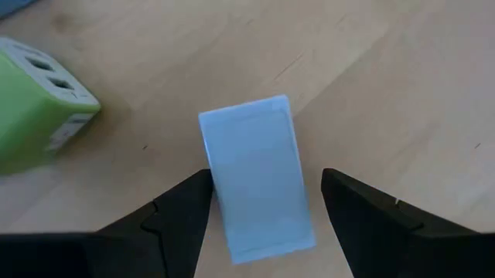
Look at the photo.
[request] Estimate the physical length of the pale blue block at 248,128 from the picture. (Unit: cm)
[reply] 6.2 centimetres
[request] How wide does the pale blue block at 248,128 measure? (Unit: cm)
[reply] 3.4 centimetres
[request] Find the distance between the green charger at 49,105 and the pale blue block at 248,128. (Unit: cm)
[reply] 6.3 centimetres
